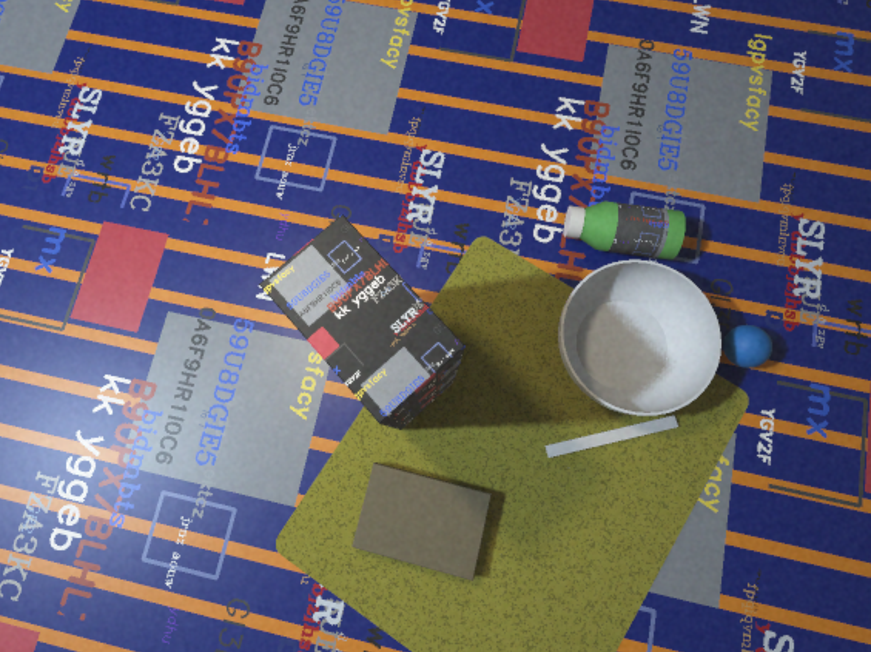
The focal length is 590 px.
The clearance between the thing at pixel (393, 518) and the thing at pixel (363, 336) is 1.4in.
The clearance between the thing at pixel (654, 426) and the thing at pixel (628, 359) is 0.8in.
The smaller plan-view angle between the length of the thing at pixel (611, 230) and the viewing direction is 82°.
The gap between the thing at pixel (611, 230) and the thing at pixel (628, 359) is 0.8in.
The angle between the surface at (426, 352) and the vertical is 90°.
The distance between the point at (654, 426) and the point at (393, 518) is 10.0in.
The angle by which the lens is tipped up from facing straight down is 11°.
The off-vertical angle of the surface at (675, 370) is 41°.
